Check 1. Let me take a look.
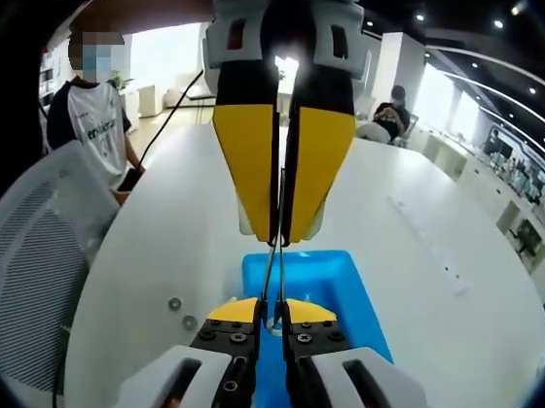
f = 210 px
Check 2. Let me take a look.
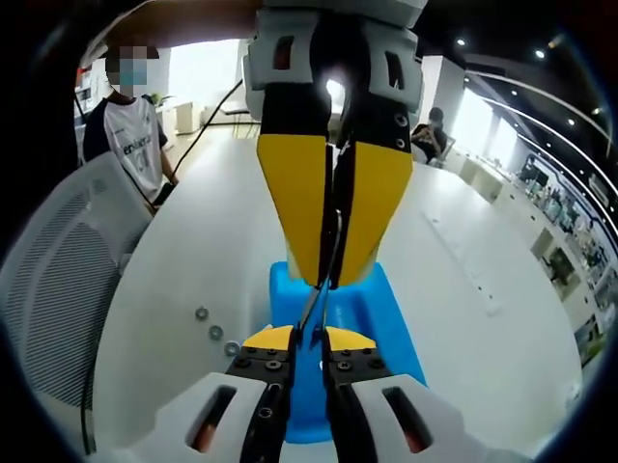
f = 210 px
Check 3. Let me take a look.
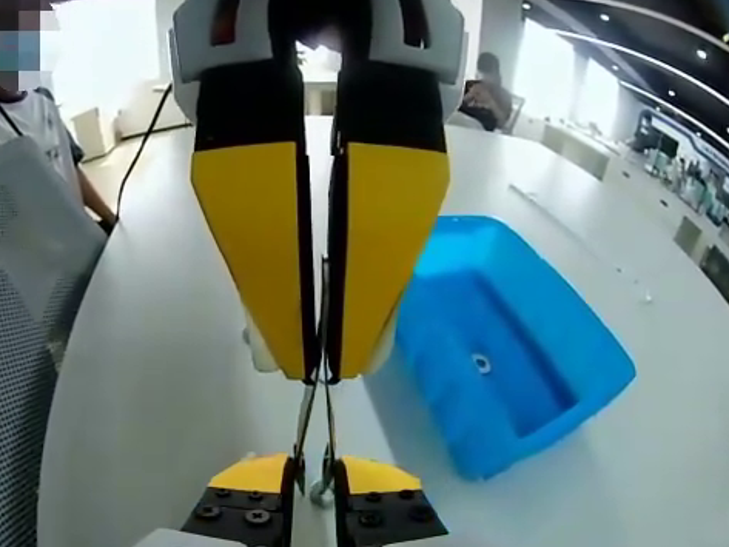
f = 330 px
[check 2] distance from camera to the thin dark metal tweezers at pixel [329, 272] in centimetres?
6.8 cm, roughly.
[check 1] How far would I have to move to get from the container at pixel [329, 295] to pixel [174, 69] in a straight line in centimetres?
They're about 457.9 cm apart.
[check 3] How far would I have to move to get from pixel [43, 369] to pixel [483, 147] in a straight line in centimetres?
Best guess: 86.4 cm.
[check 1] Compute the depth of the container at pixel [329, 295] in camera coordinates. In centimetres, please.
It's roughly 22.6 cm from the lens.
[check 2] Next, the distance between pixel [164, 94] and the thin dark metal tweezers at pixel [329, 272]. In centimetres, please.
I get 498.9 cm.
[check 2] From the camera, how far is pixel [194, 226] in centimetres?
It's roughly 29.5 cm from the lens.
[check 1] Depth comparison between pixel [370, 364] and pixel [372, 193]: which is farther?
The farther one is pixel [372, 193].
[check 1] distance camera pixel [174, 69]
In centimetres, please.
316.9 cm.
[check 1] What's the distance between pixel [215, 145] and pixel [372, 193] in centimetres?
Looks like 43.9 cm.
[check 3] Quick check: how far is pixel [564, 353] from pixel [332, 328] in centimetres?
Close to 19.8 cm.
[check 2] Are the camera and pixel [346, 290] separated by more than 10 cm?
yep
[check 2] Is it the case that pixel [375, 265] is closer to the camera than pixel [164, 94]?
yep
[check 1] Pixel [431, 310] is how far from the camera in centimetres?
20.7 cm or so.
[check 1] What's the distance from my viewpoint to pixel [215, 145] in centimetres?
56.1 cm.
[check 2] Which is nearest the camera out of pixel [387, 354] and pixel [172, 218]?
Pixel [387, 354].
